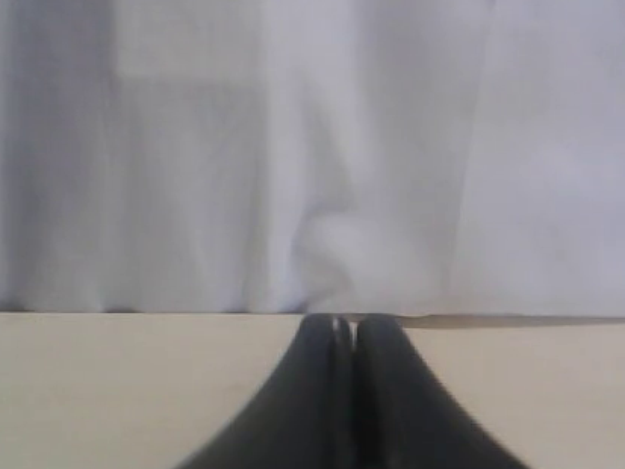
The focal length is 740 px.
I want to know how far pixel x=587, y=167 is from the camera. 645 mm
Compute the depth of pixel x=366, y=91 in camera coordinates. 608 mm
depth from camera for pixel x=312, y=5 581 mm
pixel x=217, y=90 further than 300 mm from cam yes
